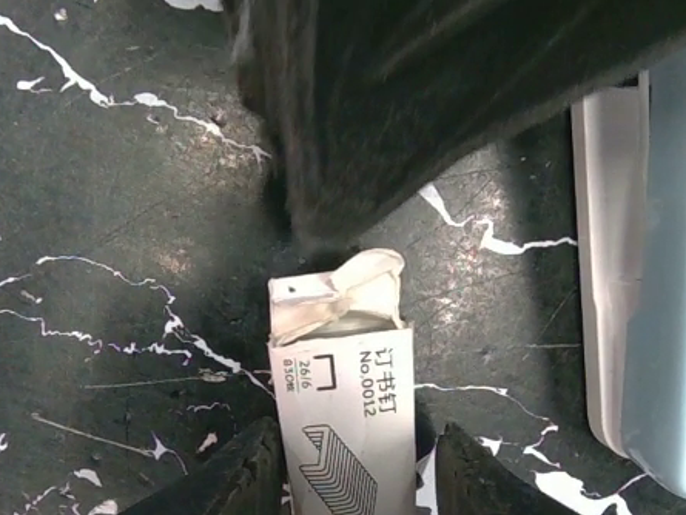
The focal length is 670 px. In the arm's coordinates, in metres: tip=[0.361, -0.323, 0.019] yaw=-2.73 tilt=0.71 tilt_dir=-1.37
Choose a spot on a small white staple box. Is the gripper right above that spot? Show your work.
Small white staple box: at (343, 336)
Where the gripper would land: (354, 430)
Offset right in the image: about -0.005 m
Offset up in the image: about 0.024 m
Image right, in the arm's axes = (cos(yaw), sin(yaw)) = (cos(-2.73), sin(-2.73)) = (-0.916, -0.400)
Image up, in the arm's axes = (-sin(yaw), cos(yaw)) = (0.400, -0.916)
Move = offset right * image right + offset up * image up = -0.005 * (-0.916, -0.400) + 0.024 * (0.400, -0.916) = (0.014, -0.020) m
Target = tip + move = (0.361, -0.323) + (0.014, -0.020) = (0.375, -0.343) m
Distance to move = sqrt(0.014^2 + (-0.020)^2) = 0.024 m
Lined up (within 0.02 m)? 0.024 >= 0.02, so no
